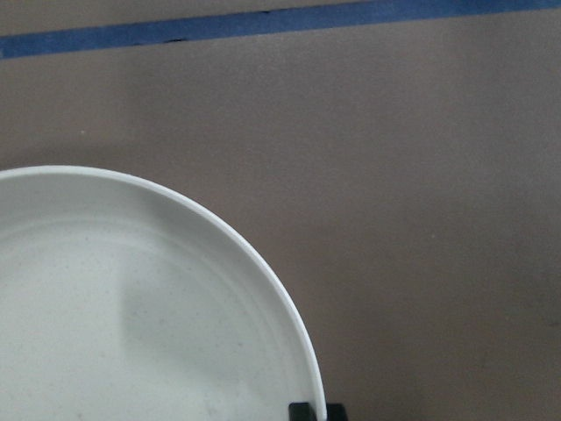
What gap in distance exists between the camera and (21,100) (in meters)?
0.174

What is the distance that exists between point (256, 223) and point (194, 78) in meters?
0.068

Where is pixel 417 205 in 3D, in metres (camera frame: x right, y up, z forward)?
(0.058, 0.001, 0.172)

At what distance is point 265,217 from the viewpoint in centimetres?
17.3

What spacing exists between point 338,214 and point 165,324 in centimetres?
8.5

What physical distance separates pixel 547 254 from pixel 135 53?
195mm

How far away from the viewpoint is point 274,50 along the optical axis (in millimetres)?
174

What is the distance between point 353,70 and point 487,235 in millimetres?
90

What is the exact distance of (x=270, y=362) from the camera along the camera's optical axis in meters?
0.159

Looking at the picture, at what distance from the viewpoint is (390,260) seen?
172 mm

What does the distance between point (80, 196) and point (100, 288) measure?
4.0cm

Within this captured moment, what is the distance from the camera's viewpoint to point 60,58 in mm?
174

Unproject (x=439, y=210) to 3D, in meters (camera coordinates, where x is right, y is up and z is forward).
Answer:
(0.067, 0.000, 0.172)

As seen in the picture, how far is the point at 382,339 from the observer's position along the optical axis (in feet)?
0.563

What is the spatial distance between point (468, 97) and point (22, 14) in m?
0.196

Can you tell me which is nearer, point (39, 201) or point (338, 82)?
point (39, 201)

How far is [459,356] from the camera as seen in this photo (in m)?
0.171

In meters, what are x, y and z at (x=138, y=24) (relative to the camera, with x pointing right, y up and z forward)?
(-0.062, 0.079, 0.174)

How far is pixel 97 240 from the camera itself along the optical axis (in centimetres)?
16.3
